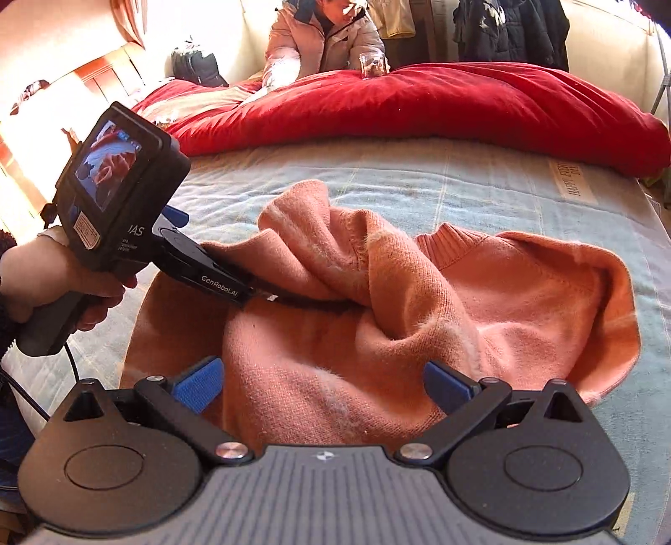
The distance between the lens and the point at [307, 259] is twenty-five centimetres.
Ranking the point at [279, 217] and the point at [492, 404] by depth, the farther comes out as the point at [279, 217].
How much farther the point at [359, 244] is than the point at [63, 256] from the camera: nine centimetres.
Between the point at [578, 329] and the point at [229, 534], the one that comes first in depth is the point at [229, 534].
